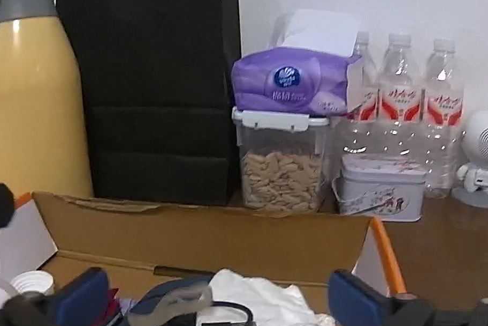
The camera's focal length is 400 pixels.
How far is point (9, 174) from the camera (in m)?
0.41
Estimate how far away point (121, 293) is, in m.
0.33
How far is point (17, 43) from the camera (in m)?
0.38
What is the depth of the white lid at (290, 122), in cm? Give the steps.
Physical span: about 10.8 cm
Edge pixels: (232, 116), (325, 126)
Span in pixels = sqrt((325 - 232)^2 + (126 - 116)^2) = 94 px
Distance from the camera = focal length * physical span / span in pixels = 400 * 10.8 / 94 = 46.0 cm
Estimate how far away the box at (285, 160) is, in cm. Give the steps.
Physical span: about 10.2 cm
Edge pixels: (240, 158), (324, 163)
Span in pixels = sqrt((324 - 240)^2 + (163 - 158)^2) = 84 px
Distance from the camera = focal length * physical span / span in pixels = 400 * 10.2 / 84 = 48.6 cm
